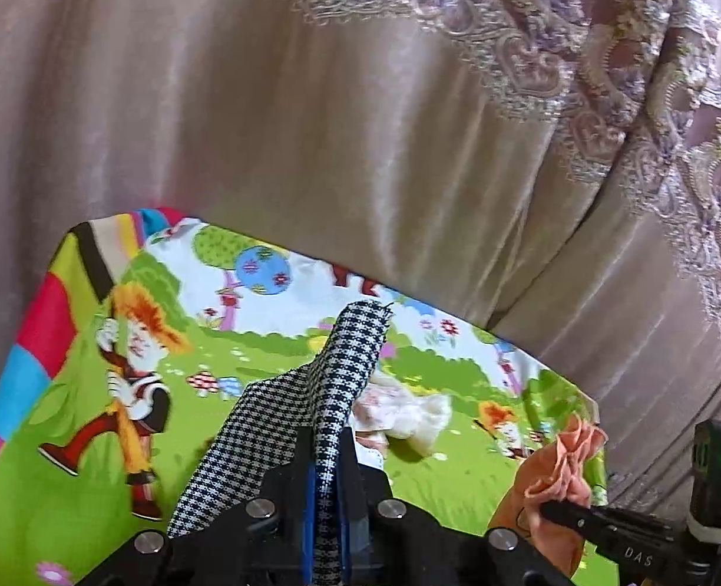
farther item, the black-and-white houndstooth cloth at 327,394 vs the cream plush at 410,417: cream plush
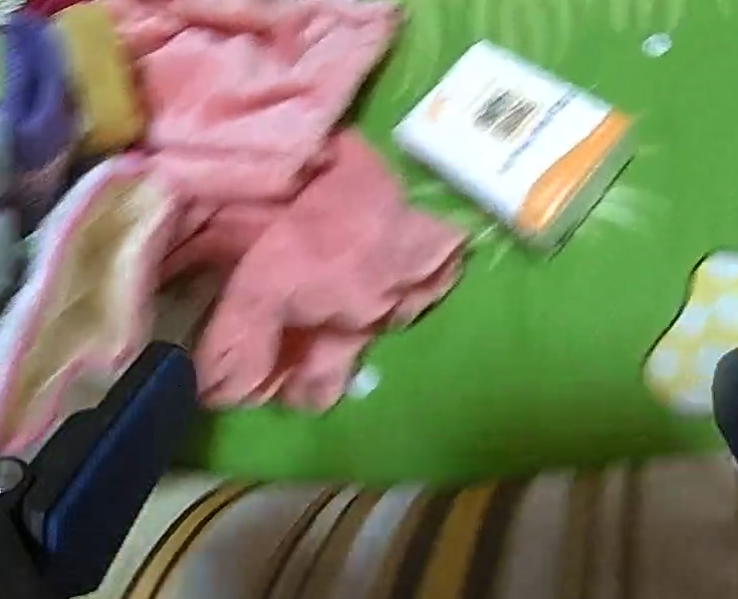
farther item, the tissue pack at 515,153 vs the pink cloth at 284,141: pink cloth
